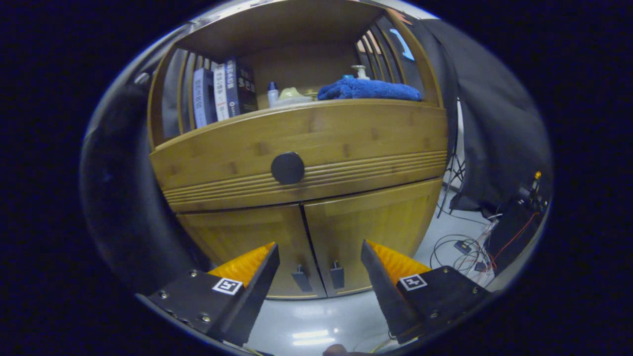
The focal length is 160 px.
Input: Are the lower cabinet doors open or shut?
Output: The lower cabinet doors are shut.
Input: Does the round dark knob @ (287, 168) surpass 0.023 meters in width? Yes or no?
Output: Yes
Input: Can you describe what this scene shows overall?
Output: A two-fingered gripper faces a light wooden cabinet with a drawer, a pair of doors and an open shelf above. The shelf holds some books, a few small toiletry-like items and a blue cloth. Dark curtains hang on both sides, and cables lie on the floor to the right.
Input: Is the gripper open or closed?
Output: The gripper is open.
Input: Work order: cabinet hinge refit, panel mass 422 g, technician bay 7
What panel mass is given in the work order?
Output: 422 g
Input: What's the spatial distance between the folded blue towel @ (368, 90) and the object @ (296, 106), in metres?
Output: 0.129 meters
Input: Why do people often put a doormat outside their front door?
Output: It lets people wipe dirt and water off their shoes before going inside.
